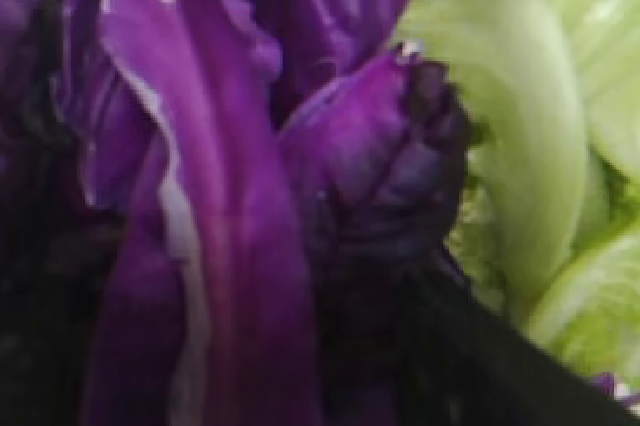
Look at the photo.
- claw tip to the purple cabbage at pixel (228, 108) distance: 1.3 in
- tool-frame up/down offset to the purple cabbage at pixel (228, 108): up: 1.1 in
